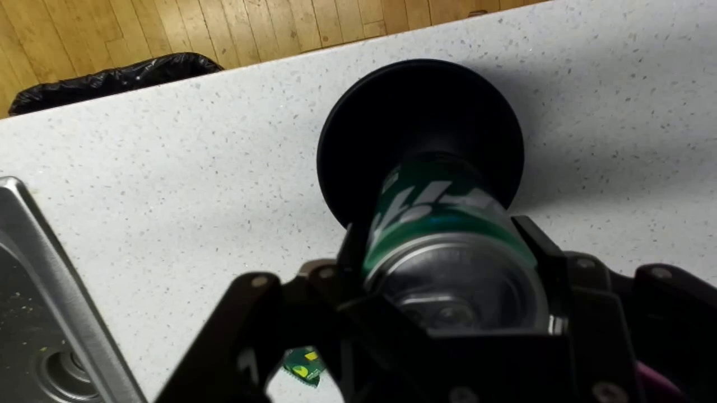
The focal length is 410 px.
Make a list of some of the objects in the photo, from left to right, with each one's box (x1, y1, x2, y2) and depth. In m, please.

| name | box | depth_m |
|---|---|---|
| stainless steel sink | [0, 177, 145, 403] | 0.573 |
| black trash bag | [8, 53, 224, 116] | 0.655 |
| black bowl | [317, 59, 524, 227] | 0.261 |

